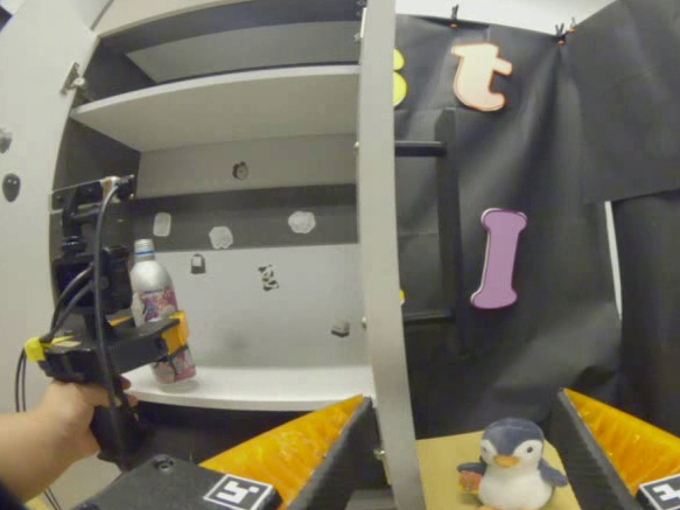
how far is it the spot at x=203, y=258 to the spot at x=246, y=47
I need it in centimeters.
44.9 cm.
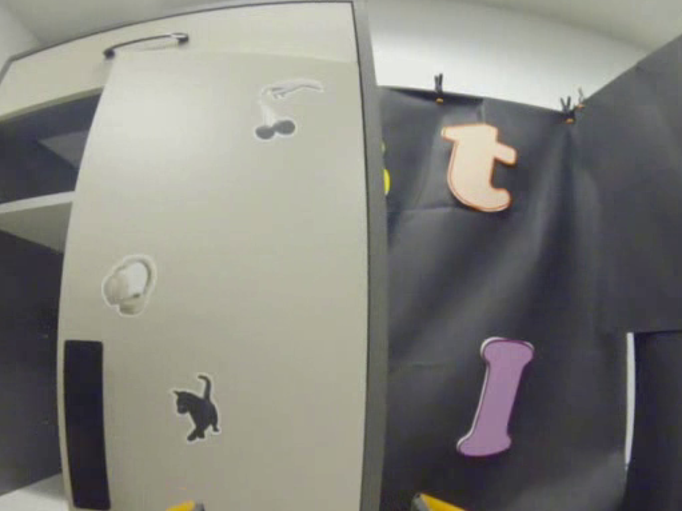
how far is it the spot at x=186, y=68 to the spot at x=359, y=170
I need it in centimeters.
24.0 cm.
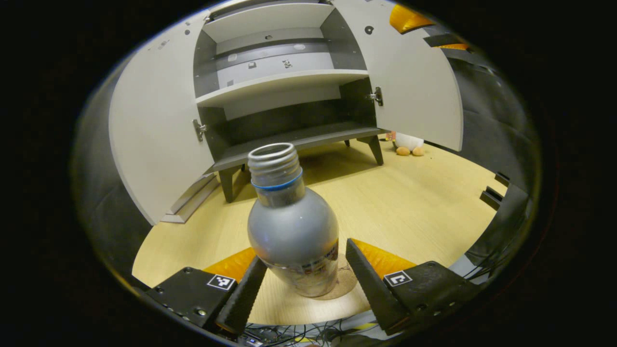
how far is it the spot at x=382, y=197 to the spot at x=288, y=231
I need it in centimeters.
26.2 cm.
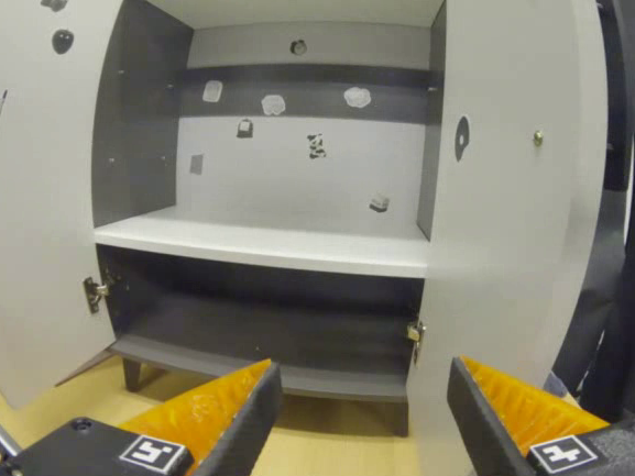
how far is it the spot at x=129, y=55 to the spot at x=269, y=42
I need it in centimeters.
27.3 cm.
